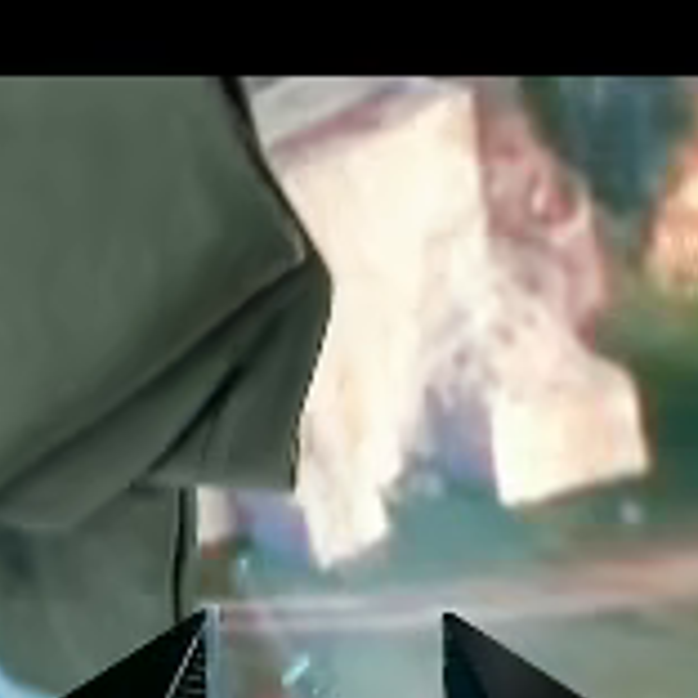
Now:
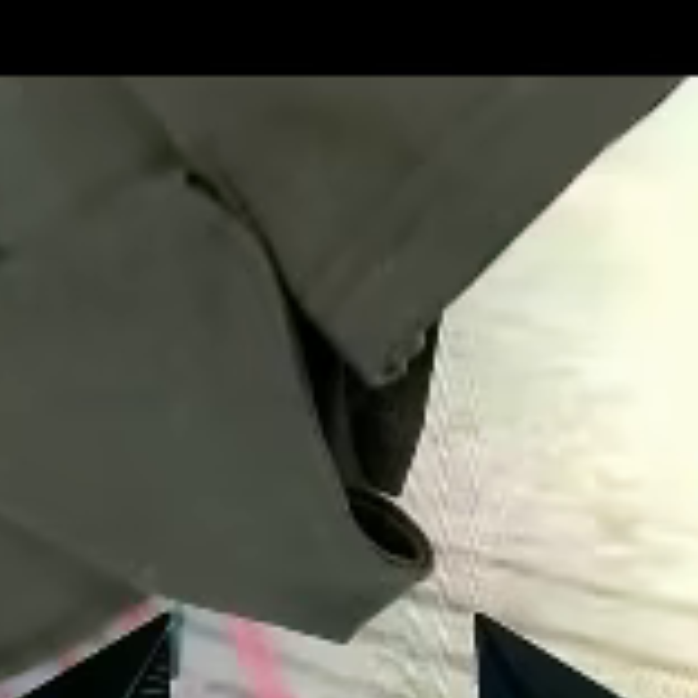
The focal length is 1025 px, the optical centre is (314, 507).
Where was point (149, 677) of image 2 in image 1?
on the gripper
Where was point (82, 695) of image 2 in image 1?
on the gripper
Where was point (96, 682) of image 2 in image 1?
on the gripper
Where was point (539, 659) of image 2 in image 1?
on the gripper
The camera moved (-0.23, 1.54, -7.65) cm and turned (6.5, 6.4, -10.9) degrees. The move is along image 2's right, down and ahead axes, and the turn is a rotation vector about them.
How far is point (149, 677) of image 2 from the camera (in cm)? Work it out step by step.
Match in image 1: it moves with the camera, so can't triangulate
Depth ≈ 17.2 cm
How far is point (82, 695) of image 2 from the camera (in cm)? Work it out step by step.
Match in image 1: it moves with the camera, so can't triangulate
Depth ≈ 15.5 cm
